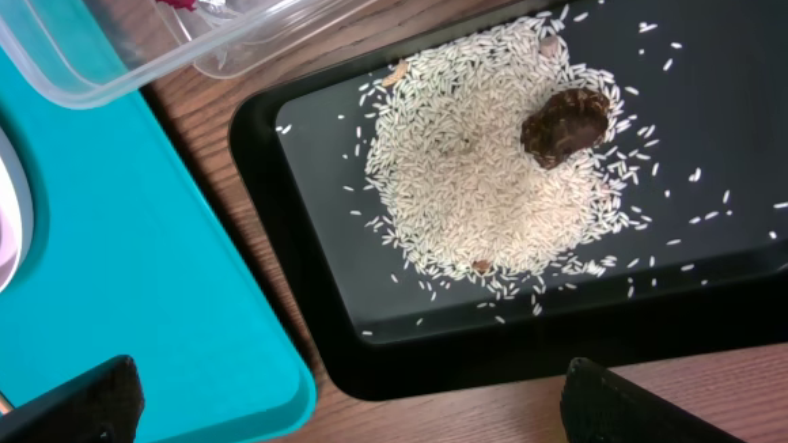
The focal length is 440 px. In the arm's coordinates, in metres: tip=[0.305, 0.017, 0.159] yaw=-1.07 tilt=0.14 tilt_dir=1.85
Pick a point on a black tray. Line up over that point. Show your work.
Black tray: pixel (716, 112)
Spot straight below the gripper: (391, 168)
Offset right in the image ~ 0.154 m
Offset up in the image ~ 0.036 m
Image right, in the arm's axes = (cos(yaw), sin(yaw)) = (cos(-1.07), sin(-1.07)) = (0.480, -0.877)
Image up, in the arm's axes = (-sin(yaw), cos(yaw)) = (0.877, 0.480)
Move = offset right * image right + offset up * image up = 0.154 * (0.480, -0.877) + 0.036 * (0.877, 0.480) = (0.105, -0.118) m
New position = tip + move = (0.305, 0.017) + (0.105, -0.118) = (0.410, -0.101) m
Length of the move = sqrt(0.105**2 + (-0.118)**2) = 0.158 m
Lined up before the move (within 0.02 m)? 0.158 >= 0.02, so no
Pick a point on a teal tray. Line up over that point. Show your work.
Teal tray: pixel (133, 284)
Spot straight below the gripper: (391, 168)
Offset right in the image ~ -0.177 m
Offset up in the image ~ -0.094 m
Image right, in the arm's axes = (cos(yaw), sin(yaw)) = (cos(-1.07), sin(-1.07)) = (0.480, -0.877)
Image up, in the arm's axes = (-sin(yaw), cos(yaw)) = (0.877, 0.480)
Move = offset right * image right + offset up * image up = -0.177 * (0.480, -0.877) + (-0.094) * (0.877, 0.480) = (-0.167, 0.110) m
New position = tip + move = (0.305, 0.017) + (-0.167, 0.110) = (0.138, 0.127) m
Length of the move = sqrt((-0.167)**2 + 0.110**2) = 0.200 m
Lined up before the move (within 0.02 m)? 0.200 >= 0.02, so no
